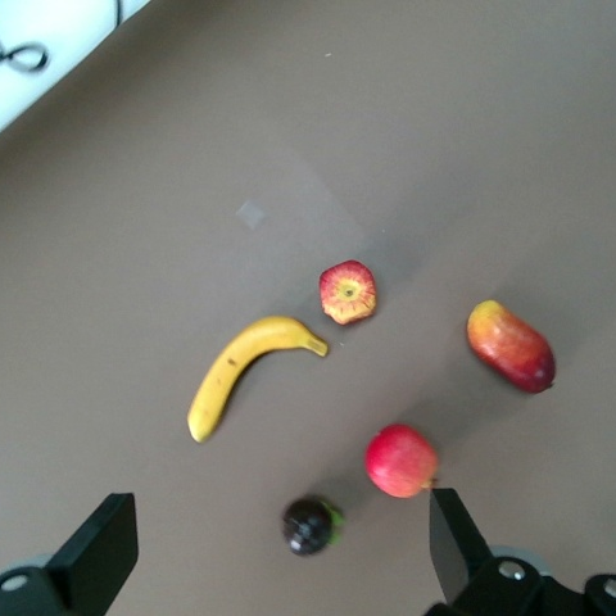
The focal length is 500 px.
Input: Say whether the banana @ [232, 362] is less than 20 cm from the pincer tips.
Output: no
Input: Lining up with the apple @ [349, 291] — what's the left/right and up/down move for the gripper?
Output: right by 4.4 cm, up by 5.2 cm
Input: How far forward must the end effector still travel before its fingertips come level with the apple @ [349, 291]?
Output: 38.4 cm
